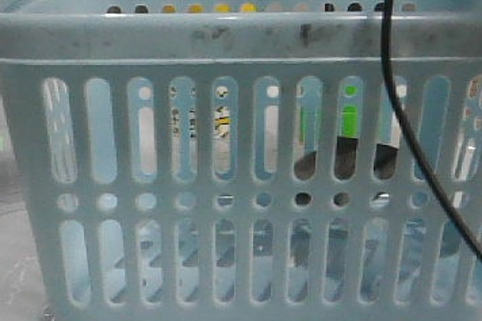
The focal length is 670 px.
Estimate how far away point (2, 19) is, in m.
0.27
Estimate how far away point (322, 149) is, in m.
0.31
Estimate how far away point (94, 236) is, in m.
0.33
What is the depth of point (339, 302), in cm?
35.3
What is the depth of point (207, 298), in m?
0.35
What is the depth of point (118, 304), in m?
0.35
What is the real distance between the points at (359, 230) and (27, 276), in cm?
22.2
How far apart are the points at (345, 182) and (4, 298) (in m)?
0.23
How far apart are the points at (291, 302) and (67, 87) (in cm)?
16.0
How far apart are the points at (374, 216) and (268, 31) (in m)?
0.11
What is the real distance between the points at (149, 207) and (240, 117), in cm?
6.5
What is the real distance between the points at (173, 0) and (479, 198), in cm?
25.8
